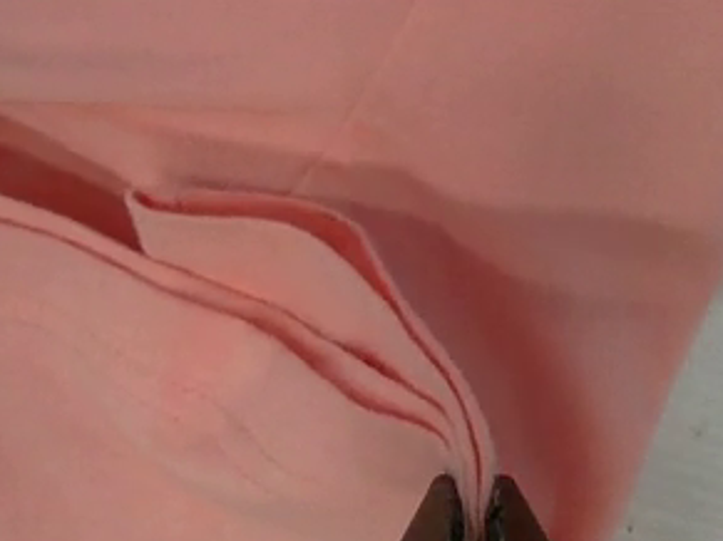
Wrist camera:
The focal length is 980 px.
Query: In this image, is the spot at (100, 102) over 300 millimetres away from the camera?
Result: no
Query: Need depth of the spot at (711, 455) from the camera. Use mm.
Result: The camera sees the spot at (711, 455) at a depth of 196 millimetres.
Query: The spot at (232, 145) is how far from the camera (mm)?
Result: The estimated depth of the spot at (232, 145) from the camera is 198 millimetres.
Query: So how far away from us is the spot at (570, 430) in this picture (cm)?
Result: The depth of the spot at (570, 430) is 20.1 centimetres.
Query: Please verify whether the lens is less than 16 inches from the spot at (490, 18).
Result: yes
